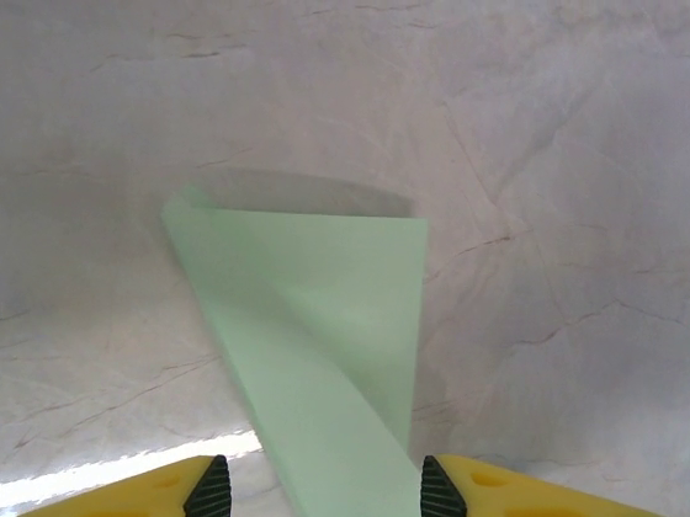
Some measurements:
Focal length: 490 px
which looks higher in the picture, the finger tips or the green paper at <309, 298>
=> The green paper at <309, 298>.
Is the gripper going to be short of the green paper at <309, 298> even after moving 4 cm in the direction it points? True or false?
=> True.
